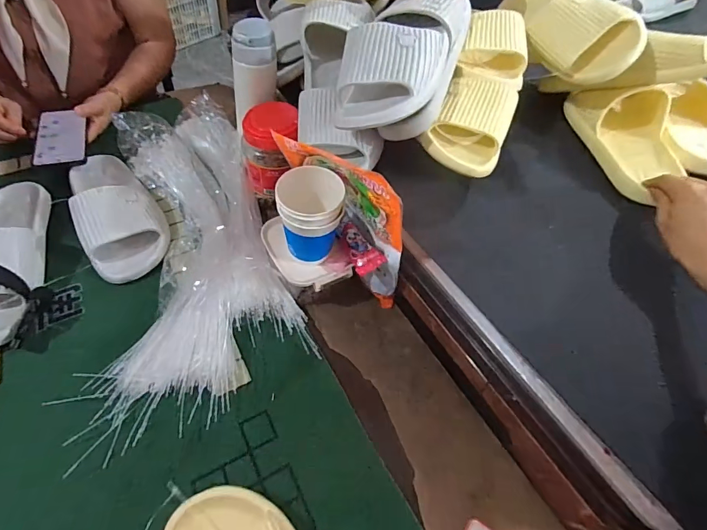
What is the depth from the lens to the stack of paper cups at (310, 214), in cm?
45.8
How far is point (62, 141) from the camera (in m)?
0.662
